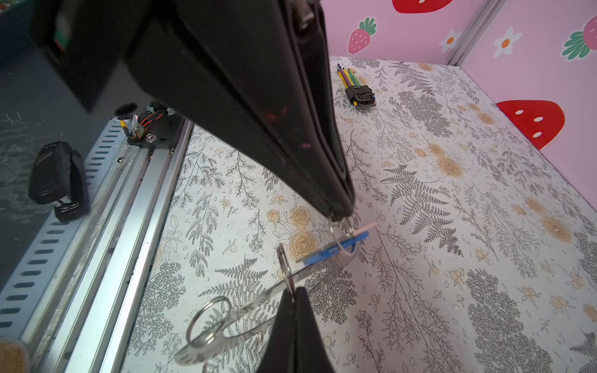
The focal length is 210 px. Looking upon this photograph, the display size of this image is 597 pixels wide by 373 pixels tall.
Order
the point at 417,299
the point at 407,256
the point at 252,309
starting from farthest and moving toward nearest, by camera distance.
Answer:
the point at 407,256, the point at 417,299, the point at 252,309

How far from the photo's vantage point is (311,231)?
28.9cm

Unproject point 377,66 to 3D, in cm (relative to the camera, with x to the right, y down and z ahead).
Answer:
(22.6, -29.5, 57.5)

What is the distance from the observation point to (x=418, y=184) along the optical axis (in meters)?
0.357

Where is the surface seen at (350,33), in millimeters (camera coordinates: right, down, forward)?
(160, -401, 602)

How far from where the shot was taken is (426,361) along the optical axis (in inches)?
8.73

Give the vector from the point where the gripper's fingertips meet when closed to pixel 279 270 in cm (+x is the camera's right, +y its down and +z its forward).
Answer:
(-1.8, 5.2, 16.2)

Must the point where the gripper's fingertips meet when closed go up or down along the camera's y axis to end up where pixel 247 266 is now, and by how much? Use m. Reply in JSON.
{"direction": "down", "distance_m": 0.046}

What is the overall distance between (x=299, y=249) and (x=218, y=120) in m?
0.236

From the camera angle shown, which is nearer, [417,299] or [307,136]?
[307,136]

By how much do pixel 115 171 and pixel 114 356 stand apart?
220 millimetres

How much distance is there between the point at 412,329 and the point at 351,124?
32.5 cm

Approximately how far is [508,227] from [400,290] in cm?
22.3

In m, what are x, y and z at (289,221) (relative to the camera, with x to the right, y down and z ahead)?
(-0.008, 0.052, 0.294)

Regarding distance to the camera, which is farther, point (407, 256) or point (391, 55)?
point (391, 55)

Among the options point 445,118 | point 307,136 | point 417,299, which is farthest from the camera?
point 445,118

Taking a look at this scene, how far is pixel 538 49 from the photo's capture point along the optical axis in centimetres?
47.8

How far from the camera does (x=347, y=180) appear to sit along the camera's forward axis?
0.085m

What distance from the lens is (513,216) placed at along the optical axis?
34.1 cm

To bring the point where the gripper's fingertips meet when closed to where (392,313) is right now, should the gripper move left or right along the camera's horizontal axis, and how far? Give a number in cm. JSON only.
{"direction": "right", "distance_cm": 11.5}

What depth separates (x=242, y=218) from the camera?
0.947 feet

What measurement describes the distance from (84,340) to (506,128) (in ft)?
2.580

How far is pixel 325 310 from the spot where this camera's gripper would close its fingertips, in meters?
0.171

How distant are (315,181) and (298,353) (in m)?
0.049

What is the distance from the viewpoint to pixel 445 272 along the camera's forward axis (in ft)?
0.910

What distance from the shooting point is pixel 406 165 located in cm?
37.9
